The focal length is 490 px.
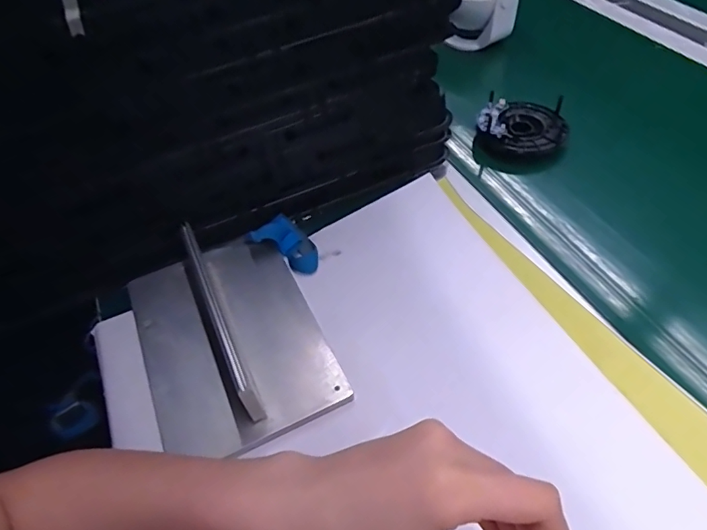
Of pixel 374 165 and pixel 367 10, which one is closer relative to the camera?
pixel 367 10

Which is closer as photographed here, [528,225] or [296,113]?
[296,113]

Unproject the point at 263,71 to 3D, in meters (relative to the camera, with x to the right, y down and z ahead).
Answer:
(-0.069, -0.149, 0.381)

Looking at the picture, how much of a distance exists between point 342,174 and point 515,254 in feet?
0.61

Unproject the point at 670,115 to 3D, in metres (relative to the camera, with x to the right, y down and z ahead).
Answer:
(0.494, -0.232, 0.771)

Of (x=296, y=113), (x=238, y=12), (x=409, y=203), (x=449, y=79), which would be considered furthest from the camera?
(x=449, y=79)

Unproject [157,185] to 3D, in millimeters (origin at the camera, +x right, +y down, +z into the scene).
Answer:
(-165, -67, 418)

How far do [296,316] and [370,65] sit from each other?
22.4cm

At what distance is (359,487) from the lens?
220 millimetres

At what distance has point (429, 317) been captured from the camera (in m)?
0.44

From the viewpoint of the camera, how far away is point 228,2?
1.121 feet

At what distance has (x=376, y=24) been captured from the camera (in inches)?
15.63

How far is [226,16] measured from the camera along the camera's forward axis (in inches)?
13.64

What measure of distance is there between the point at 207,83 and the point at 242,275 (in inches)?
6.72

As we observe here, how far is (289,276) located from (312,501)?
0.26 m

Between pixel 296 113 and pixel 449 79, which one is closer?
pixel 296 113

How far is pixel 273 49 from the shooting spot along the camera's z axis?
37.3 centimetres

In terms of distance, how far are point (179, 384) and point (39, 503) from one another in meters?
0.12

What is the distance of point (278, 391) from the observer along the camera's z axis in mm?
375

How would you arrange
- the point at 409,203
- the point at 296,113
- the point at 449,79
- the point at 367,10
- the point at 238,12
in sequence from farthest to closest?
the point at 449,79, the point at 409,203, the point at 296,113, the point at 367,10, the point at 238,12

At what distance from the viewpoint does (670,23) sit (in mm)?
775

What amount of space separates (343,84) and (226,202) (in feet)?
0.50

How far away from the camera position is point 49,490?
29.2cm
